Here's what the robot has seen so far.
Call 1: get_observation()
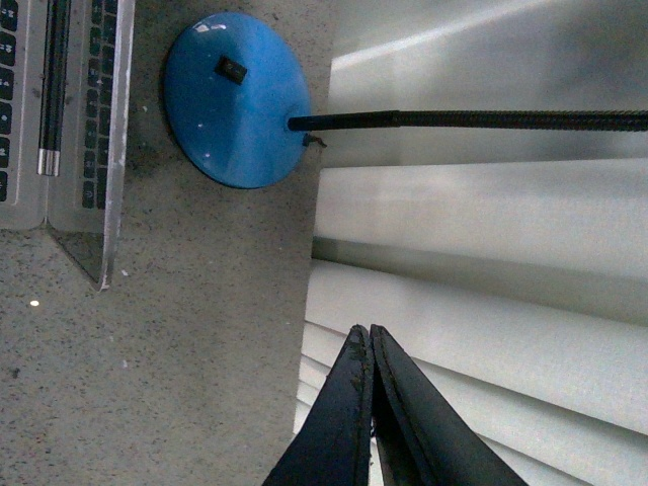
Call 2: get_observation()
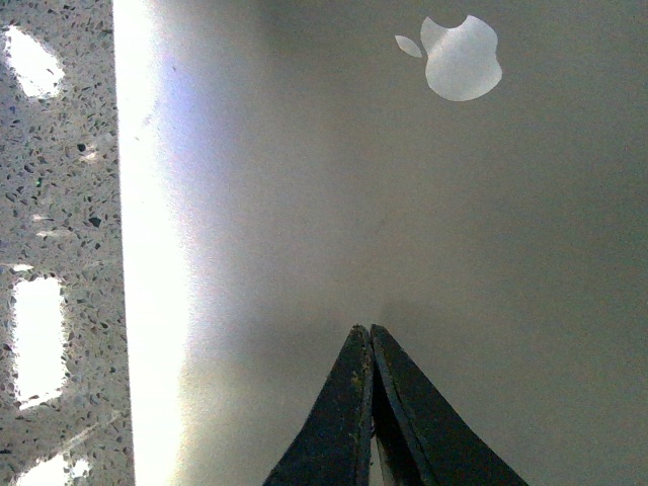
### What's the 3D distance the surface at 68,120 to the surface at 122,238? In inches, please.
1.8 inches

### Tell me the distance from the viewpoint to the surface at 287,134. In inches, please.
4.6 inches

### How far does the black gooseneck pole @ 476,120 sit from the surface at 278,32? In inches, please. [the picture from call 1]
8.8 inches

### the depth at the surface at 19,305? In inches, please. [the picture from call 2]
5.1 inches

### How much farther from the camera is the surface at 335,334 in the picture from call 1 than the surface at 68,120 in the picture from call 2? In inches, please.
10.4 inches

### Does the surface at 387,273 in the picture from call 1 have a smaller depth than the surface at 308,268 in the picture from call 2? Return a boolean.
false

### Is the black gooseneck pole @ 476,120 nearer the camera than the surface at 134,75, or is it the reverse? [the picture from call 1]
the black gooseneck pole @ 476,120

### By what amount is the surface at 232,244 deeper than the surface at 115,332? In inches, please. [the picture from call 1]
2.5 inches

